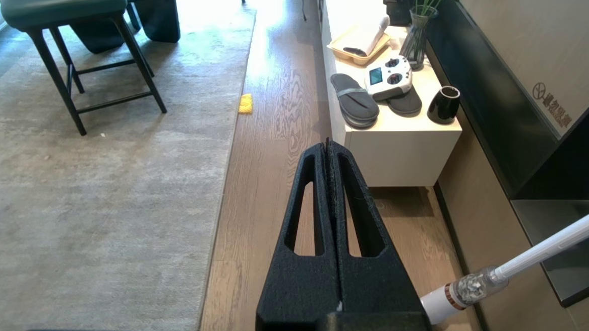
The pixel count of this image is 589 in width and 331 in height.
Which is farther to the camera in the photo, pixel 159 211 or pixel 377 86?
pixel 159 211

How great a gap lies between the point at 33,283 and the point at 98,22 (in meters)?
1.54

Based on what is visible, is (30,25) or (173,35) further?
(173,35)

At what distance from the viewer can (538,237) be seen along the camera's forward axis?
81.9 cm

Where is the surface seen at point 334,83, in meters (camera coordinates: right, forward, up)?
(0.139, 1.147, 0.292)

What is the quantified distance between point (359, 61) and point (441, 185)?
0.60 m

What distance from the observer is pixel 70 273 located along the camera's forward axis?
1.13 meters

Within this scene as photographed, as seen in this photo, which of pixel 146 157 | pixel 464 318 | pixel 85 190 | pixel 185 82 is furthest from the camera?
pixel 185 82

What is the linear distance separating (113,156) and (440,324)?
150.2cm

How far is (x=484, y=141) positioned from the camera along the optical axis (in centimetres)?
104.1

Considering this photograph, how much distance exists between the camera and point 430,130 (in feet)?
3.45

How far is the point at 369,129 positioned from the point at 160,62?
5.084ft

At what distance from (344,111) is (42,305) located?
118.5 centimetres

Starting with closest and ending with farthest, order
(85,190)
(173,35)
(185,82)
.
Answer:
1. (85,190)
2. (185,82)
3. (173,35)

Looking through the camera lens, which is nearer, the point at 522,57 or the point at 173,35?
the point at 522,57

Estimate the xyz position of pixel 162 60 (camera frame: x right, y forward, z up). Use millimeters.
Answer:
(-838, 2035, 665)

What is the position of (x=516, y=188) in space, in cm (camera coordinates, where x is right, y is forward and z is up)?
(62.4, 89.5, -6.4)

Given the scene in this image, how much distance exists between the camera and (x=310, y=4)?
258.6 centimetres

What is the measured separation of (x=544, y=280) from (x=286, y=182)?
932 mm

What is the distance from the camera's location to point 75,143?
1.55 m

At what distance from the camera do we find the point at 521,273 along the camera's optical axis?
859 mm

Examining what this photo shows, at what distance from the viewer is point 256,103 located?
1.76 metres

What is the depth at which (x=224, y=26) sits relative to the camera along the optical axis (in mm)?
2315
